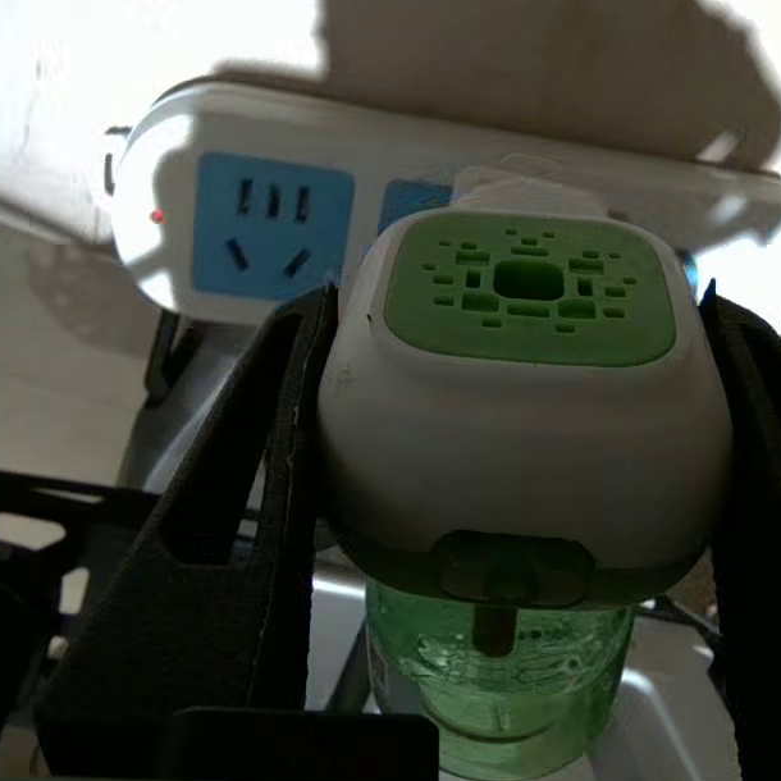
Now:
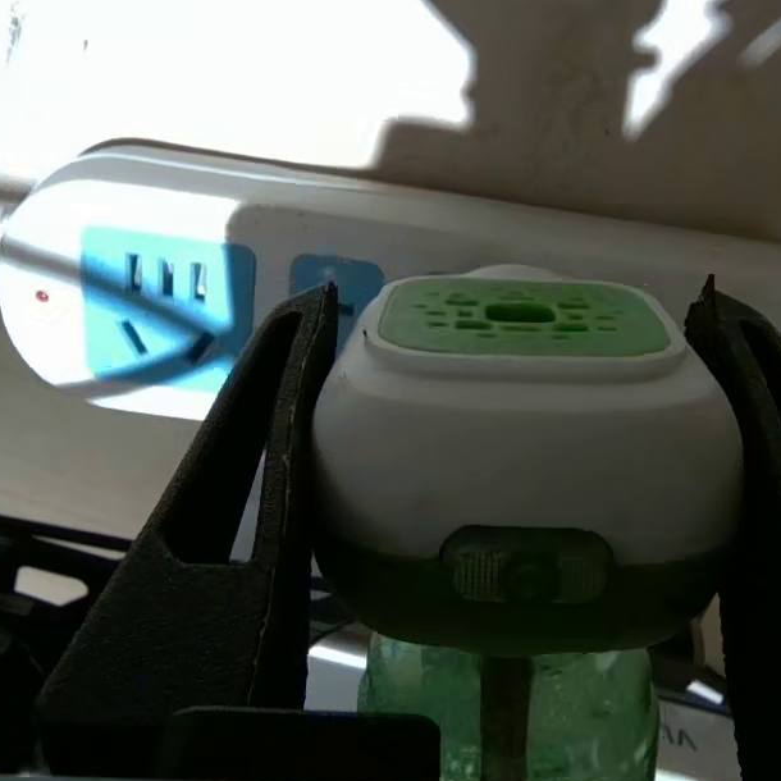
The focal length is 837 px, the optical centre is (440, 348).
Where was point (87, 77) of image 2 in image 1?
[154, 19]
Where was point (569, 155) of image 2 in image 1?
[576, 94]
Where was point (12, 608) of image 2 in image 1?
out of view
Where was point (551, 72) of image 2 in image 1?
[563, 22]
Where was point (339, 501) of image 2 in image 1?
on the gripper
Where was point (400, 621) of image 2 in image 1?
on the gripper
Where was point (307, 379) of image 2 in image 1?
on the gripper
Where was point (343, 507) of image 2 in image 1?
on the gripper
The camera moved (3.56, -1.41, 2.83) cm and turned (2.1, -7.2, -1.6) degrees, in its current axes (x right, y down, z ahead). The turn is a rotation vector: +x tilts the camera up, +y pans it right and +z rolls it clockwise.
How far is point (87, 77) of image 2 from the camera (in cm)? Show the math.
Same point in image 1: (154, 19)
Lens distortion: small
With the camera's turn undone = (154, 19) rotated by (-2.1, 7.2, 1.6) degrees = (278, 58)
Shift in x = 278 - 87 = 191 px
Pixels from centre = 278 - 440 = -162 px
Depth = (focal length * move right - pixels from centre * move ahead) / shift = (837 * 3.56 - (-162) * 2.83) / 191 = (2979.72 - (-458.46)) / 191 = 3438.18 / 191 = 18.0 cm
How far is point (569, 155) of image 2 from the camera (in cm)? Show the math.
Same point in image 1: (576, 94)
Lens distortion: small
With the camera's turn undone = (576, 94) rotated by (-2.1, 7.2, 1.6) degrees = (692, 126)
Shift in x = 692 - 569 = 123 px
Pixels from centre = 692 - 440 = 252 px
Depth = (focal length * move right - pixels from centre * move ahead) / shift = (837 * 3.56 - 252 * 2.83) / 123 = (2979.72 - 713.16) / 123 = 2266.56 / 123 = 18.4 cm
